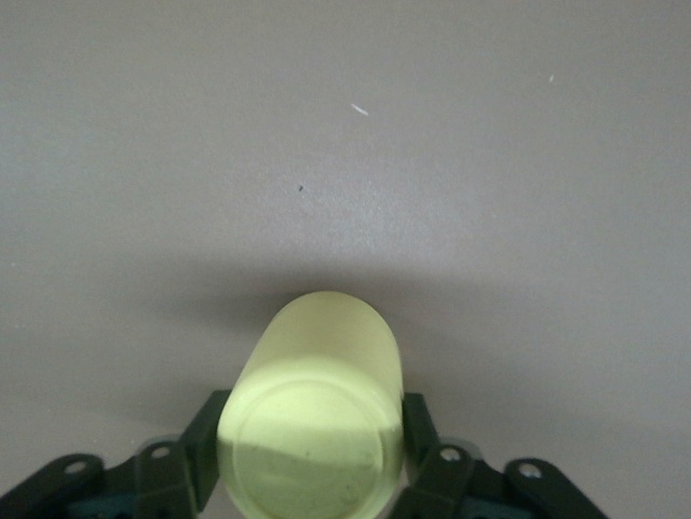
How much is the distance from the spot at (37, 158) to the spot at (627, 409)? [m] 0.312 metres
Looking at this photo, what's the depth of the spot at (433, 196)? [m] 0.200 metres
Tell me the distance between the camera and the spot at (37, 158). [m] 0.202 metres
How far does the camera sit from the spot at (649, 134)? [m] 0.198 metres
Report the depth value at the spot at (497, 156). [m] 0.199 metres
